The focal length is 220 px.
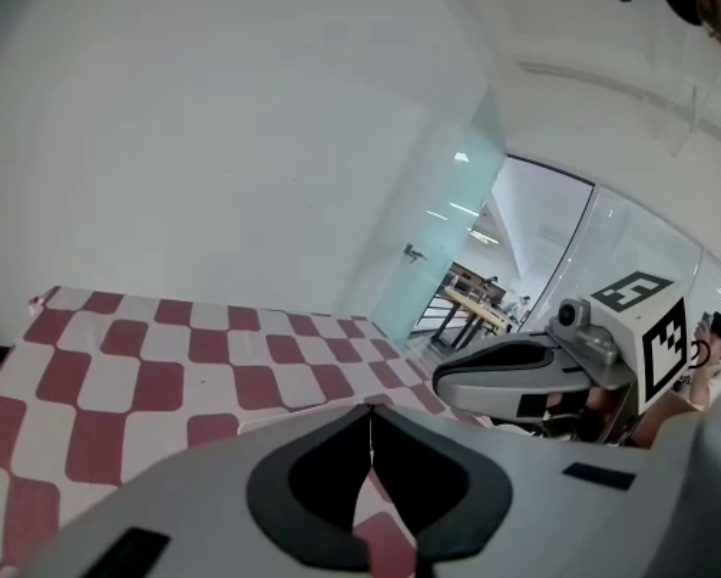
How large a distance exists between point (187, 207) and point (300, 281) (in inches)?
26.83

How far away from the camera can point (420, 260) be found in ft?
5.516

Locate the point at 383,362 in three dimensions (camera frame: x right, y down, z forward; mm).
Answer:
(57, 184, 522)

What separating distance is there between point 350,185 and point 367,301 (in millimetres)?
849

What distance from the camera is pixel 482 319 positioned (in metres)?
2.543

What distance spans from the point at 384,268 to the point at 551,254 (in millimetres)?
2647

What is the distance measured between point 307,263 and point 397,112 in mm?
985

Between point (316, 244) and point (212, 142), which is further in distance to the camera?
point (316, 244)

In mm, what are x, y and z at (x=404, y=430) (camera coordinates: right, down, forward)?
(17, 57, 76)

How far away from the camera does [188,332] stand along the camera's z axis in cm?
31.8

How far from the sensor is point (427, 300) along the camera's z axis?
7.224ft

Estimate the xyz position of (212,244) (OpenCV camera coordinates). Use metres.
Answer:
(-0.636, -0.196, 0.832)

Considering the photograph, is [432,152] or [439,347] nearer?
[432,152]

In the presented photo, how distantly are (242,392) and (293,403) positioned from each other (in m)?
0.076

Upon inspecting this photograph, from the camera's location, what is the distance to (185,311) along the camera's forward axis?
0.356 meters

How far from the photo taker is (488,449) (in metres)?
0.052

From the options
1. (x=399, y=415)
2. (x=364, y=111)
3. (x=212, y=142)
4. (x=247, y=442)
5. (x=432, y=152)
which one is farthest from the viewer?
(x=432, y=152)

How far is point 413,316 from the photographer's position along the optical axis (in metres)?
2.152

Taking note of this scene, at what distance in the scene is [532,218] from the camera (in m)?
2.369

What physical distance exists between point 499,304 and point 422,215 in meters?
2.224

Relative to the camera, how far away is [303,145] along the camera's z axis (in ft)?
2.797

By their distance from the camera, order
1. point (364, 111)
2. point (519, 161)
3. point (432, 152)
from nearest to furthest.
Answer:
point (364, 111) < point (432, 152) < point (519, 161)

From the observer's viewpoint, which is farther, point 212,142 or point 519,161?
point 519,161
